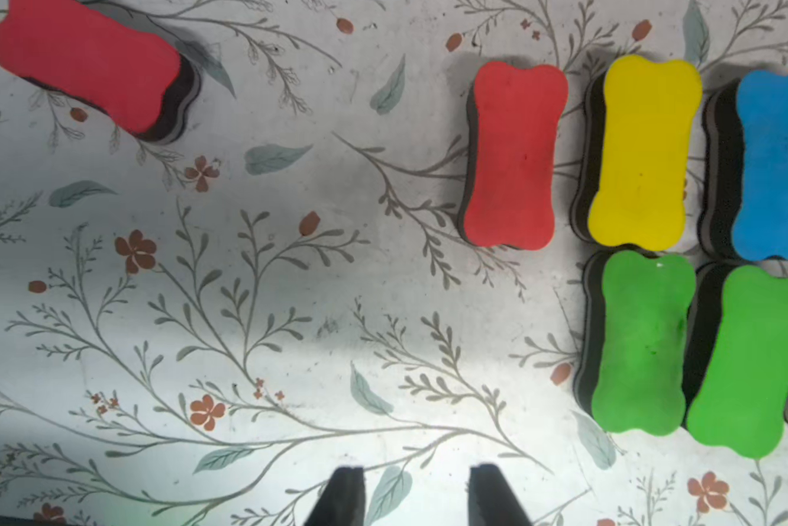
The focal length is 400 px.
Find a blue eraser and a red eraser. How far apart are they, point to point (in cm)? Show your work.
Blue eraser: pixel (784, 106), depth ≈ 15.5 cm
Red eraser: pixel (519, 99), depth ≈ 15.7 cm
Gap across the image ≈ 10.3 cm
Depth gap = 15.7 − 15.5 = 0.2 cm
Straight-line distance = √(gap across the image² + depth gap²) = √(10.3² + 0.2²) = 10.3 cm
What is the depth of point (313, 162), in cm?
18.0
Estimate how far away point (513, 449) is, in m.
0.184
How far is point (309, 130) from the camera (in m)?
0.179
